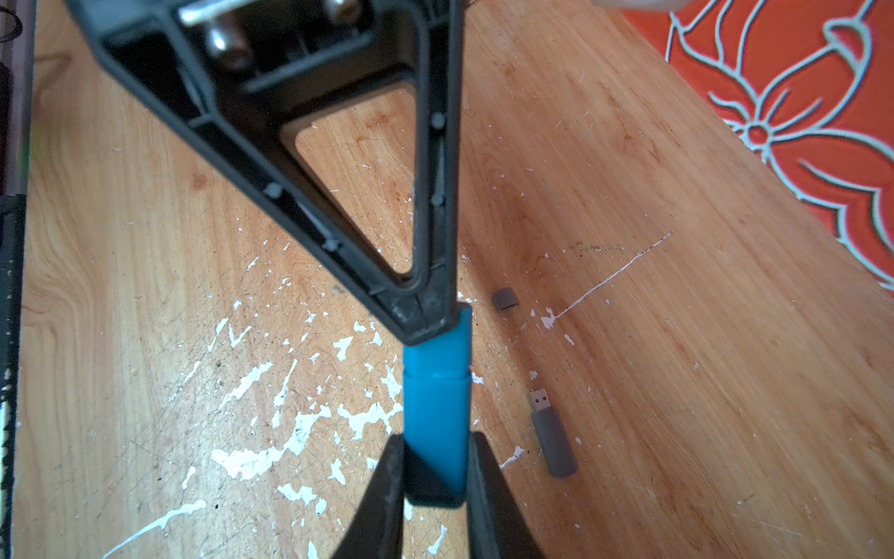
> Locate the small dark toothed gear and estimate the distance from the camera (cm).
No small dark toothed gear in view, so I can't say.
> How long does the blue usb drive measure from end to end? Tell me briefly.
Roughly 4.7 centimetres at its longest.
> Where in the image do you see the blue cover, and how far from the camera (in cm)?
(442, 339), 8.9 centimetres
